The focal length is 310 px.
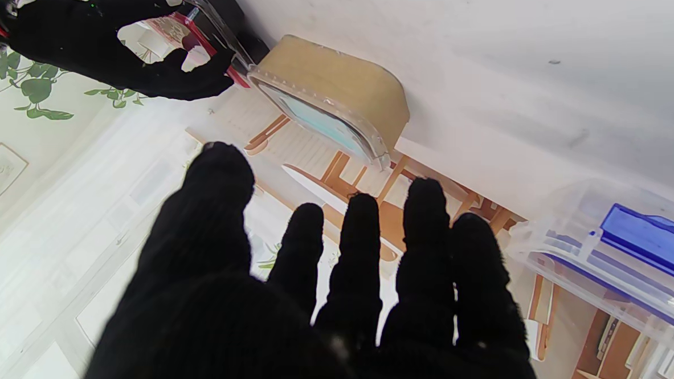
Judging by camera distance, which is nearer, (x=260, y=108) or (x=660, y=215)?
(x=660, y=215)

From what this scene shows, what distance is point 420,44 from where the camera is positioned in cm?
20.3

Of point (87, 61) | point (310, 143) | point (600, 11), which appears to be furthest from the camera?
point (310, 143)

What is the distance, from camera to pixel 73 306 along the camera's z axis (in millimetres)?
550

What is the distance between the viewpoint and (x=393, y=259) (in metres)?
0.489

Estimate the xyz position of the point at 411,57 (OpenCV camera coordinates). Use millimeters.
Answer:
(53, -95, 222)

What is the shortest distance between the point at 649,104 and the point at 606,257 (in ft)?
0.345

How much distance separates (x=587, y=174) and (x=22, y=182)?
3.284 feet

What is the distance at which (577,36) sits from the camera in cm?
13.7

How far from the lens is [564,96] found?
17.3cm

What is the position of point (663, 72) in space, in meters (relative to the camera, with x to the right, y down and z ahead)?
(0.139, -0.050, 0.129)

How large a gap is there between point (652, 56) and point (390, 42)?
141mm

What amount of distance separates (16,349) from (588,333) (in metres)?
0.929

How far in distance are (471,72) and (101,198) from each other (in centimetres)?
72.1

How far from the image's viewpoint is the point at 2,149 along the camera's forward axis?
0.718 m

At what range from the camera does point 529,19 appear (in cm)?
14.3

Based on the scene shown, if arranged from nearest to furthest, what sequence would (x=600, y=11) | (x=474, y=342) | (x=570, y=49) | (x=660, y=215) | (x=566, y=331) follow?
(x=474, y=342) → (x=600, y=11) → (x=570, y=49) → (x=660, y=215) → (x=566, y=331)

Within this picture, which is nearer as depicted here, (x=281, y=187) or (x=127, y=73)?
(x=127, y=73)

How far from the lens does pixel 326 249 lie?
516 mm

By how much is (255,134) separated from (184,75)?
296 mm

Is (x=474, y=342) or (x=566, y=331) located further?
(x=566, y=331)

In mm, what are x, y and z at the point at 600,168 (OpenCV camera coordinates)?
(179, -14, 210)

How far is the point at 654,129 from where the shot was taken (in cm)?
15.7
